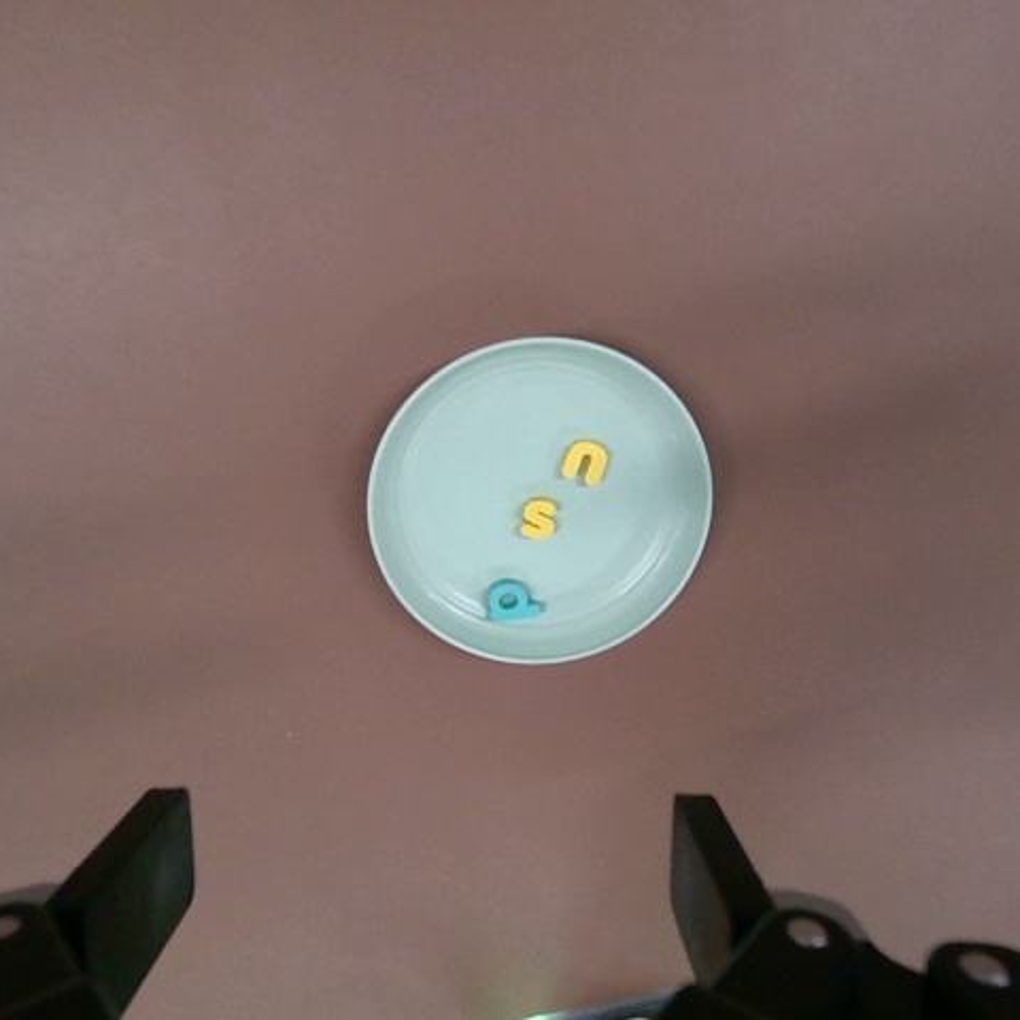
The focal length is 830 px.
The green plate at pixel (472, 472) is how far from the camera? Somewhere near 48.6 centimeters.
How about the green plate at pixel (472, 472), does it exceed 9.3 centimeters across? yes
